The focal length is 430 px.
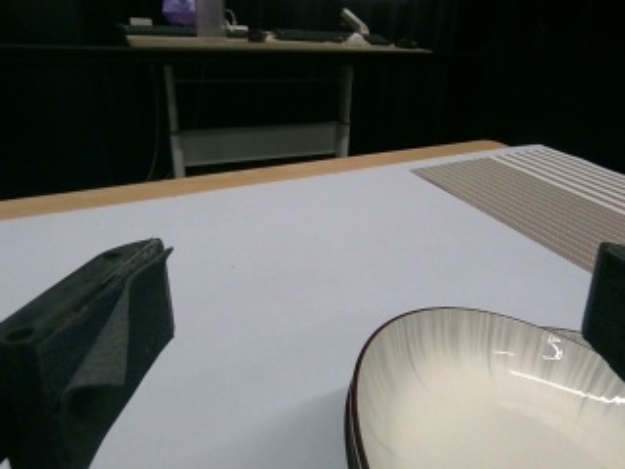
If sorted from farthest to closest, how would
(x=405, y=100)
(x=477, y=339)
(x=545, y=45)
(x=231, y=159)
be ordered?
(x=405, y=100) → (x=231, y=159) → (x=545, y=45) → (x=477, y=339)

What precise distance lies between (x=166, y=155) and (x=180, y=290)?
1.549 metres

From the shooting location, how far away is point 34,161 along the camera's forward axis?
61.24 inches

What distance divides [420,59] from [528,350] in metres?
1.489

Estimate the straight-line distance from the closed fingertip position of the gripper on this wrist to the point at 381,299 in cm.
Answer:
21.5

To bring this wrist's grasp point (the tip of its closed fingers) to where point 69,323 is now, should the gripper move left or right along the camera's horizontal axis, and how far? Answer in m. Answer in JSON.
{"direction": "left", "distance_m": 0.051}

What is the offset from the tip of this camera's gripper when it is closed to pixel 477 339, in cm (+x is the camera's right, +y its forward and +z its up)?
(7.5, 11.6, -5.0)

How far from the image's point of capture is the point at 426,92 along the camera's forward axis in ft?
6.042

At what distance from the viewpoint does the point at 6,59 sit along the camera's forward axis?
119.0cm

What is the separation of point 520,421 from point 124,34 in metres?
1.530

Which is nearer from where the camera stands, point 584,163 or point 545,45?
point 584,163

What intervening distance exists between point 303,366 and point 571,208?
0.388 meters

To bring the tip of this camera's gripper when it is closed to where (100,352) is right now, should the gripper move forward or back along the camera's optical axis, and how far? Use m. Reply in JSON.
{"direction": "back", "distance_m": 0.043}

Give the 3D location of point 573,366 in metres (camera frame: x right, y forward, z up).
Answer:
(0.149, 0.233, -0.076)

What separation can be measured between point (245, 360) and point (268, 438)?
0.186 feet

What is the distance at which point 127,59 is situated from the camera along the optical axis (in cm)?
128.7

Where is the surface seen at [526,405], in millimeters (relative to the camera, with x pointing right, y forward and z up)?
(116, 222, -93)

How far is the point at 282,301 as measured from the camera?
1.035 ft

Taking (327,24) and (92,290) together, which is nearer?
(92,290)

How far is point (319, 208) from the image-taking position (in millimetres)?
457

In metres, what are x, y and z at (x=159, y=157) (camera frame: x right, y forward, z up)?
(-0.620, 1.759, 0.313)

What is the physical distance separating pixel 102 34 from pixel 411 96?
127.3cm

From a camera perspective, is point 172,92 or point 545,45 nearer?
point 545,45

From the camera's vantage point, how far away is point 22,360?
0.187 ft

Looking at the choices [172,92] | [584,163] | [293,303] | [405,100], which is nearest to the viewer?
[293,303]

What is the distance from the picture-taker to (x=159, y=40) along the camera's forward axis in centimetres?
137.1

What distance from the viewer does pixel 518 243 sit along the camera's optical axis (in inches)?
15.78
